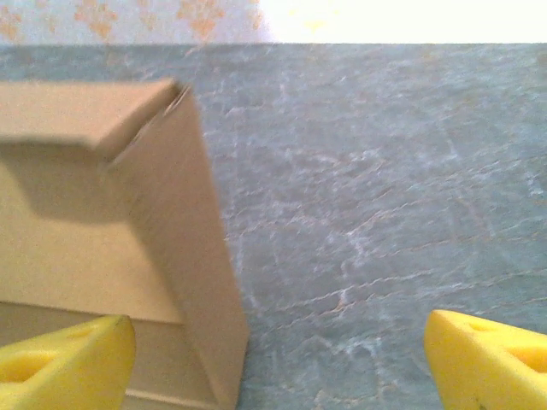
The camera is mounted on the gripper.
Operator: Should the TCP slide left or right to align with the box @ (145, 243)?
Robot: Left.
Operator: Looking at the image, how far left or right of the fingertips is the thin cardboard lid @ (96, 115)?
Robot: Close to 0.045 m left.
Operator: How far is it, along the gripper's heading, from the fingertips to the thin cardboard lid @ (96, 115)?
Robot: 0.014 m ahead.
